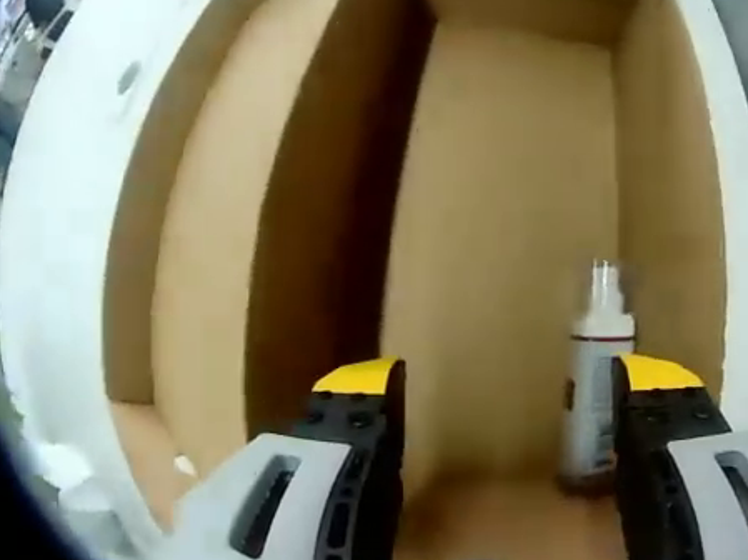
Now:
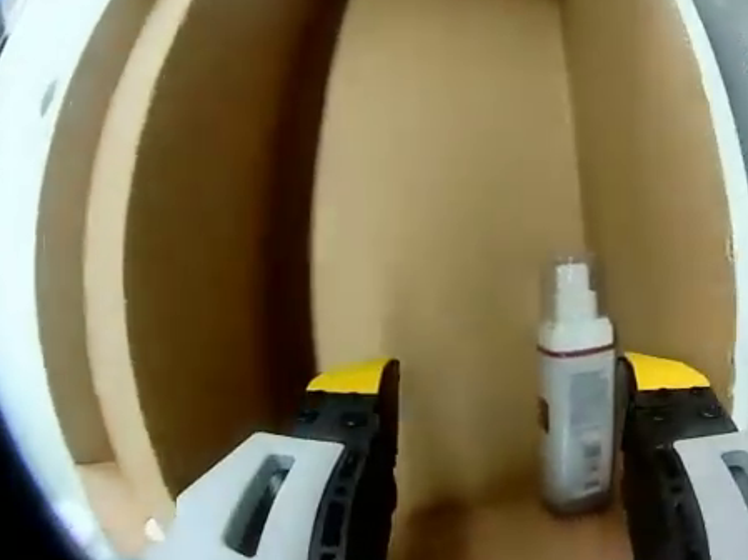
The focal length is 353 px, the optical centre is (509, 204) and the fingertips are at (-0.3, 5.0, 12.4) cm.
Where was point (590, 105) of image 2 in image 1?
[631, 141]
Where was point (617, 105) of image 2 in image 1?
[651, 142]
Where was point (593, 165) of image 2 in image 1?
[630, 191]
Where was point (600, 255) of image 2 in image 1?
[629, 264]
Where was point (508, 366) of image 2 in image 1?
[542, 351]
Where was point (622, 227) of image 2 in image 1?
[648, 240]
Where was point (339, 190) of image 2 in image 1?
[418, 201]
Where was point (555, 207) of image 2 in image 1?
[594, 224]
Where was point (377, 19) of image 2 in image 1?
[458, 55]
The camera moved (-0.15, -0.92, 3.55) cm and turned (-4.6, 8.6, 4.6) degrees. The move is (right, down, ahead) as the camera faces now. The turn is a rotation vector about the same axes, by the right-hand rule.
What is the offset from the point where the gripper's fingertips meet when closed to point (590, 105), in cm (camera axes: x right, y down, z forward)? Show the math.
Same point in image 1: (631, 141)
Lens distortion: too large to triangulate
Estimated depth ≈ 16.0 cm
Right of the camera ≈ 3.9 cm
Down from the camera ≈ -4.7 cm
From the fingertips = (right, down, depth) − fingertips = (3.9, -4.7, 16.0) − (-0.3, 5.0, 12.4) = (4.2, -9.7, 3.6) cm
Between the fingers? no
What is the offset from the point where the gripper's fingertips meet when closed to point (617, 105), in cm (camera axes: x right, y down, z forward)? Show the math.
Same point in image 1: (651, 142)
Lens distortion: too large to triangulate
Estimated depth ≈ 13.8 cm
Right of the camera ≈ 4.5 cm
Down from the camera ≈ -4.1 cm
From the fingertips = (right, down, depth) − fingertips = (4.5, -4.1, 13.8) − (-0.3, 5.0, 12.4) = (4.8, -9.1, 1.4) cm
Between the fingers? no
